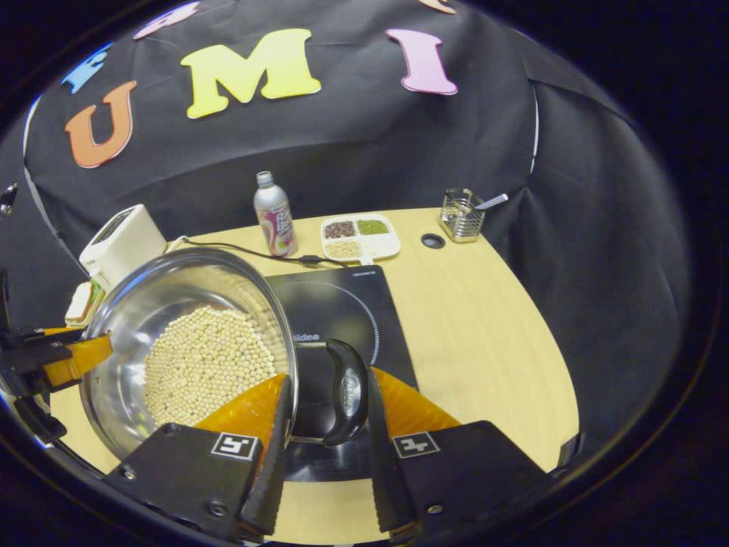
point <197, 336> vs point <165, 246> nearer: Point <197, 336>
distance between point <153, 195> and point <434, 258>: 80.5 cm
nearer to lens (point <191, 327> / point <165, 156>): Point <191, 327>
